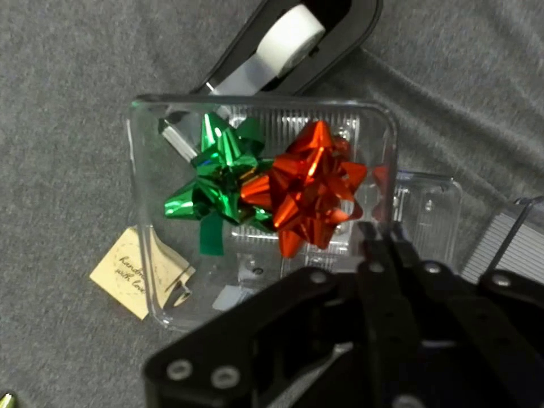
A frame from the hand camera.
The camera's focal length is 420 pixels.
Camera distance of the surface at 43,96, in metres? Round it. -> 0.34 metres.
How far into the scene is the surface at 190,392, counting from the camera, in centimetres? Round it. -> 8 centimetres.
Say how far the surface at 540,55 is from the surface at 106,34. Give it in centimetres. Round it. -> 33 centimetres.
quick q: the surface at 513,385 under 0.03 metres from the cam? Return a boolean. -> False
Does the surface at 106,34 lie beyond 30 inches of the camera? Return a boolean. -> False
